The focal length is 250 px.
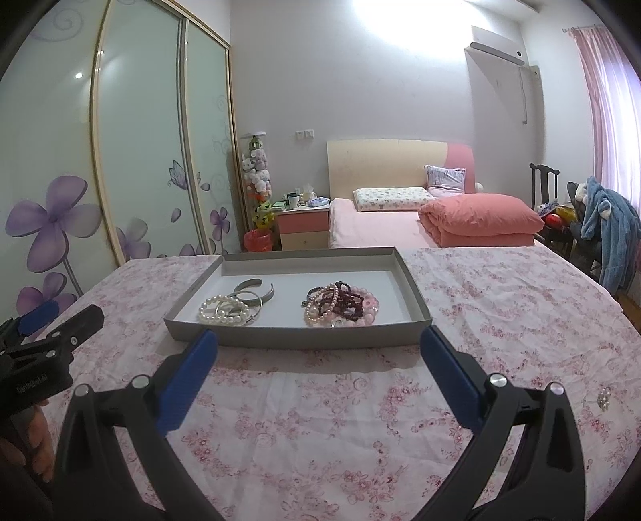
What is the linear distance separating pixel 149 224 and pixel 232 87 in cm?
172.2

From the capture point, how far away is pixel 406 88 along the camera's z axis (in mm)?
1829

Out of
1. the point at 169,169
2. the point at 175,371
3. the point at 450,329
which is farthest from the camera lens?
the point at 169,169

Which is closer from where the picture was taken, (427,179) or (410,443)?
(410,443)

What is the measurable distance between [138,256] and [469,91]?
3114 mm

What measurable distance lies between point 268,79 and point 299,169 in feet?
3.303

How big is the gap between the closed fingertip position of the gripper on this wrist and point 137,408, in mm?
98

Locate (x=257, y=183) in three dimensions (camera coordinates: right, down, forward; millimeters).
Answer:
(-557, -705, 2104)

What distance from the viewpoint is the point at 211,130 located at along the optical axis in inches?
66.35

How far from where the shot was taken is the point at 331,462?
144 millimetres

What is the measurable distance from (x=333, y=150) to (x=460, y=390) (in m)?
2.298

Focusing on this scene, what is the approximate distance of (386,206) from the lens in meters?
1.836

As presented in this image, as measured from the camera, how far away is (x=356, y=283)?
0.388 m

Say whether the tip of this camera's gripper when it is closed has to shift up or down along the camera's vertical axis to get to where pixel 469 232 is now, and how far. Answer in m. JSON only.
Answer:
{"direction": "up", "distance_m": 0.188}

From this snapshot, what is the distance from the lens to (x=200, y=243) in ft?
5.367

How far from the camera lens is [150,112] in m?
0.957

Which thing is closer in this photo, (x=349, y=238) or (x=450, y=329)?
(x=450, y=329)

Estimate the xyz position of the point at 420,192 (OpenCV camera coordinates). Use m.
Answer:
(0.877, -0.604, 1.957)

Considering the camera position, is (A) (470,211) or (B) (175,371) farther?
(A) (470,211)

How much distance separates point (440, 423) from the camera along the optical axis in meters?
0.160

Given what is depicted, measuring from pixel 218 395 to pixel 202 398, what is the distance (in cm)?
1.8

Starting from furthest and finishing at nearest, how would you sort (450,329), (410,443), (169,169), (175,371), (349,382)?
(169,169) → (450,329) → (349,382) → (410,443) → (175,371)

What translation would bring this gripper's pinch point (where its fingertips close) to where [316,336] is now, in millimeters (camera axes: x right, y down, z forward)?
(-4, 42, 123)

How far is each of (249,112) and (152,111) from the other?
4.037 feet

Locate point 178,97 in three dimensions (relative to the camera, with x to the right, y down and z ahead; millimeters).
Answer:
(-954, -1104, 1182)

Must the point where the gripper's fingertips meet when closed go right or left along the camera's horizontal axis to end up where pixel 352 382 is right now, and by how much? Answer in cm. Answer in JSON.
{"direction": "right", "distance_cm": 3.1}

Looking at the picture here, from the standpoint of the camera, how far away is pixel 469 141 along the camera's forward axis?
6.452 ft
